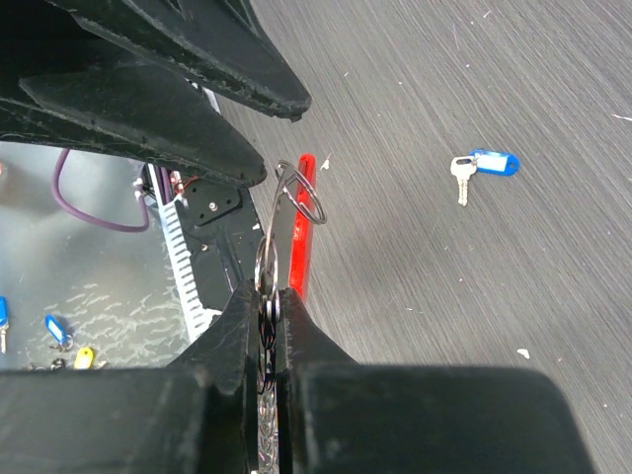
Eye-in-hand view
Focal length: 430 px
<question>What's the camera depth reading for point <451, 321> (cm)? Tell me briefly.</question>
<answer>I'd say 41.9cm.</answer>
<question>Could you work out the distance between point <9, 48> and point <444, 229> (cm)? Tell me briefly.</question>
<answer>About 39.7cm, straight-line.</answer>
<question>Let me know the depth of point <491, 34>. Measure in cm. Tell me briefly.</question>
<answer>Somewhere near 49.0cm.</answer>
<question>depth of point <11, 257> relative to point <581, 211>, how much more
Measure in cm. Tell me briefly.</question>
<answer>by 20.9cm</answer>
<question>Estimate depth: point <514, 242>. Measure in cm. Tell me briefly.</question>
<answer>About 42.2cm from the camera.</answer>
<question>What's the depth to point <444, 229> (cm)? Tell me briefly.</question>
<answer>44.5cm, roughly.</answer>
